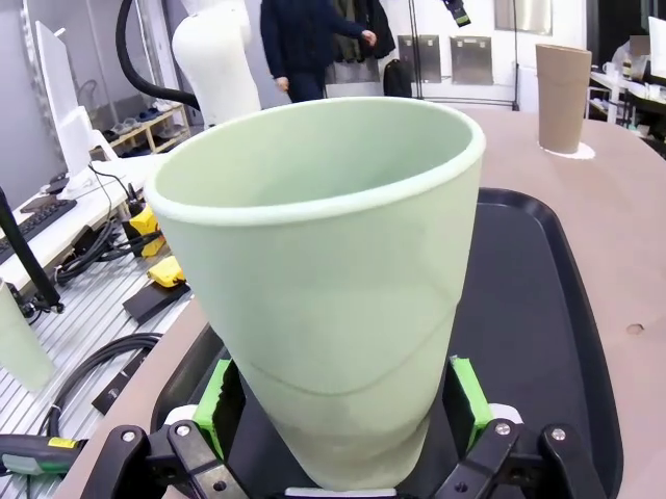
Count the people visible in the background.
One person
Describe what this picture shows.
A gripper with bright green pads is around a large pale green cup above a dark tray on a table, with a brown cup, cables and a person in the room behind.
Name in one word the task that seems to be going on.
Grasping
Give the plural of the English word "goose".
Geese
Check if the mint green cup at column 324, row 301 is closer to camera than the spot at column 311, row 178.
Yes
